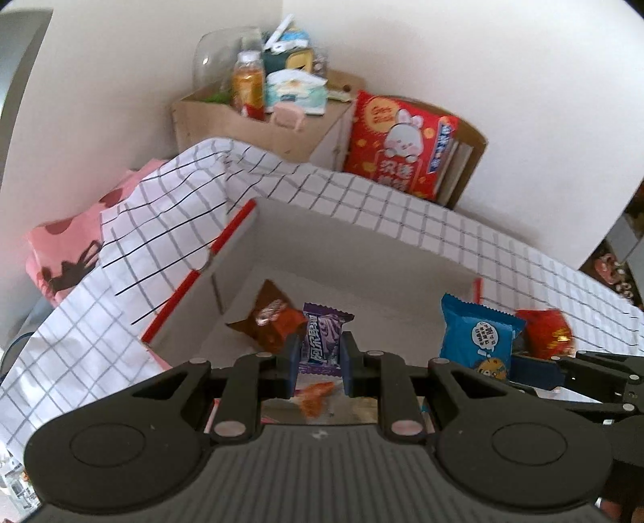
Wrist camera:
- the surface at 315,230 depth value (millimeters): 347
- closest between the surface at 155,127 and the surface at 294,276: surface at 294,276
- est. distance the surface at 315,230 to the surface at 107,383 (millimeters): 310
